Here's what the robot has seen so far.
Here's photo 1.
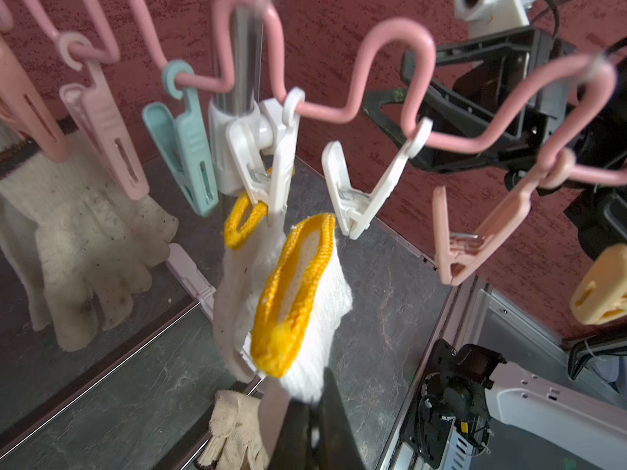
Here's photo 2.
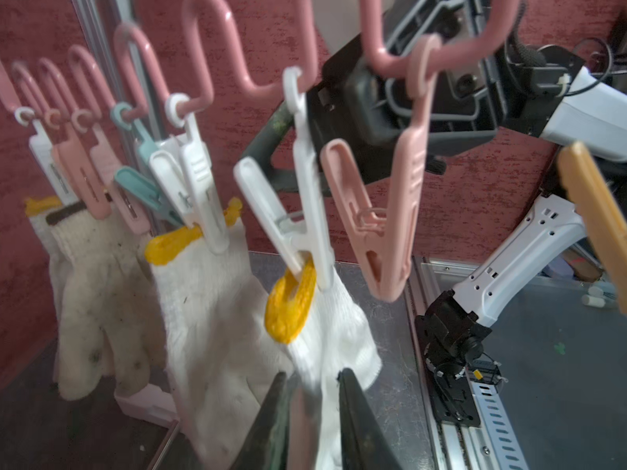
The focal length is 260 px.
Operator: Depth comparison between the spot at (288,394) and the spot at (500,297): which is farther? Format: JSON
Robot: {"value": "spot at (500,297)"}
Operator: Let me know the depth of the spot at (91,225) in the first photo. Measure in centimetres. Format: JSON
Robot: {"value_cm": 22.8}
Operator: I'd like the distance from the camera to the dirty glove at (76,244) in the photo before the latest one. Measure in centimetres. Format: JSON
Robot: {"value_cm": 22.2}
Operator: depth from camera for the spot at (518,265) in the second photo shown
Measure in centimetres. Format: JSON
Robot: {"value_cm": 38.0}
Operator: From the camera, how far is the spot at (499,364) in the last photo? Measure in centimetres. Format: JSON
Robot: {"value_cm": 50.8}
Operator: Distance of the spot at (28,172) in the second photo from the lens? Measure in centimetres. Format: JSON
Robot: {"value_cm": 47.4}
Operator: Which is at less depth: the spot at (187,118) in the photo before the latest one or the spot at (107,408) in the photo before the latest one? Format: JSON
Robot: {"value": "spot at (187,118) in the photo before the latest one"}
